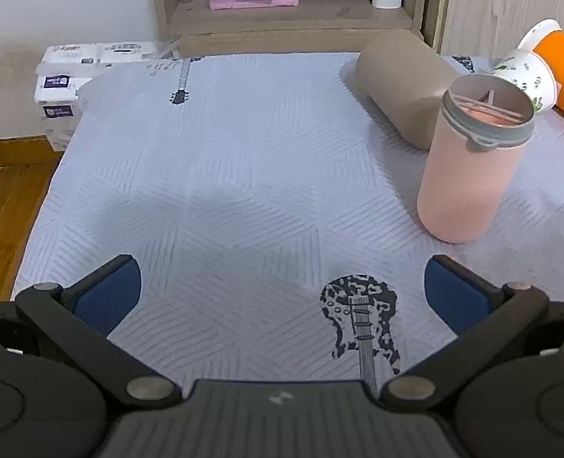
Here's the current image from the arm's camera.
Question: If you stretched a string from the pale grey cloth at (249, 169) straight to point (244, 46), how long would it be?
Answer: 46.4 cm.

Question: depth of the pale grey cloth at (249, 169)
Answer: 37.0 cm.

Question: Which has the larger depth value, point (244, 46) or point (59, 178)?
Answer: Point (244, 46).

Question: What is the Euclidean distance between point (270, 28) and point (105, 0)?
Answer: 55.8 cm.

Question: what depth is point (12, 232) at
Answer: 121.5 cm.

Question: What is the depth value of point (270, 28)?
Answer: 72.9 cm.

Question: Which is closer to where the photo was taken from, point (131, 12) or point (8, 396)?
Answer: Point (8, 396).

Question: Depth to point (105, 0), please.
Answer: 98.1 cm.

